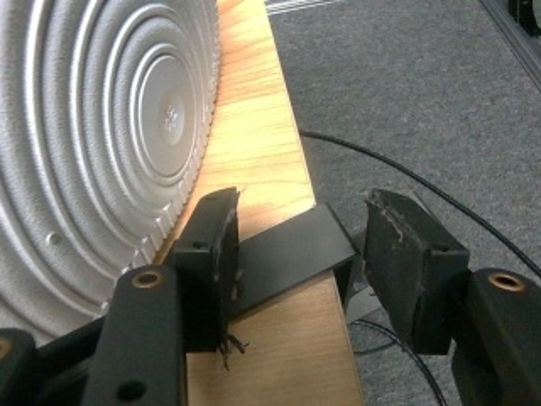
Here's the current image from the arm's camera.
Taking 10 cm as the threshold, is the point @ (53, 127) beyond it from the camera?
no
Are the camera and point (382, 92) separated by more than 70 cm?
yes
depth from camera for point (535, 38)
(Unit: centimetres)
roughly 102.9 cm
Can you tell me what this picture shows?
A black gripper is around a flat dark piece at the edge of a wooden surface, with a round, ridged silver object on the left and a grey floor with black cables on the right.
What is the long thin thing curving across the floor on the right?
It is a black cable.
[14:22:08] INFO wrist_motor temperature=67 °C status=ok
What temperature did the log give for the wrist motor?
The wrist motor was at 67 °C.
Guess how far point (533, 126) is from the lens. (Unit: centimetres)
roughly 88.6 cm
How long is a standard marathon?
A standard marathon is about 42.2 kilometres long.
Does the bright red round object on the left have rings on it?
It has rings, but it's silver, not red.
